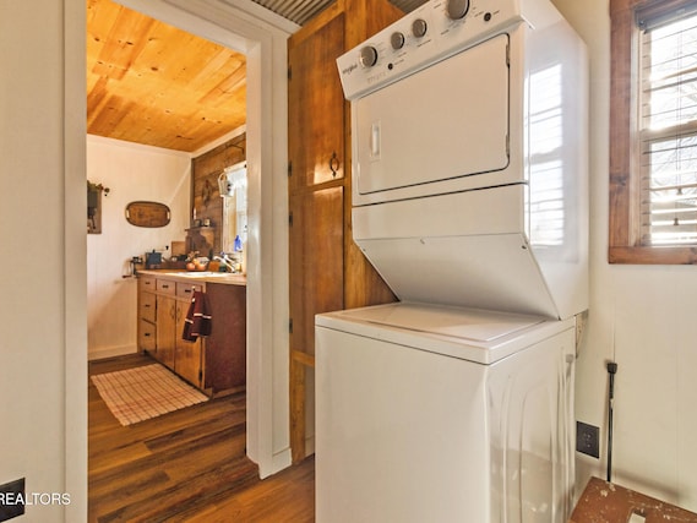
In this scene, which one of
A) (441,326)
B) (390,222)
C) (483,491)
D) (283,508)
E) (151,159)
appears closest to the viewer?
(483,491)

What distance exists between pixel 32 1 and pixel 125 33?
1082 mm

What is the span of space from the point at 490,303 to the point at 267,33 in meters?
1.82

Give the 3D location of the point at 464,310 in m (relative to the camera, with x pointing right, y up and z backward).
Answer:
(0.43, -0.18, -1.29)

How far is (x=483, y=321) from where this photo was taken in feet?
3.58

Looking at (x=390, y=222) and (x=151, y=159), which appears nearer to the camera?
(x=390, y=222)

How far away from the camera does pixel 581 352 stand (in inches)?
51.9

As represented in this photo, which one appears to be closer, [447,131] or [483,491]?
[483,491]

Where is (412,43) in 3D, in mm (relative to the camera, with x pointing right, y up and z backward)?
(206, 705, -1130)

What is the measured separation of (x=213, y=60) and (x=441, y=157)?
7.08 feet

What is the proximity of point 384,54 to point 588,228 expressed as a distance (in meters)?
0.96

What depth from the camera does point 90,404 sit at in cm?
274

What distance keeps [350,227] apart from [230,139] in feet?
9.87

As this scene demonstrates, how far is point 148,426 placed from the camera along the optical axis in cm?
240

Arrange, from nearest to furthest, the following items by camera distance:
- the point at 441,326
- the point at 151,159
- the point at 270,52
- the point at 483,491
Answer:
1. the point at 483,491
2. the point at 441,326
3. the point at 270,52
4. the point at 151,159

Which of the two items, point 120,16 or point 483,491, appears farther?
point 120,16

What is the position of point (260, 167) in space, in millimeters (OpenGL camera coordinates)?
(-486, 520, -1935)

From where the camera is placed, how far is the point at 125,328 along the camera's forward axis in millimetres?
4160

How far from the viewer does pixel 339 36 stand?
64.7 inches

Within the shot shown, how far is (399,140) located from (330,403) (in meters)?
0.94

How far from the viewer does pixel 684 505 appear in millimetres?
1110

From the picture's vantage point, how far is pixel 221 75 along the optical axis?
8.73ft

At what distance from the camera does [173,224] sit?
4.61 meters
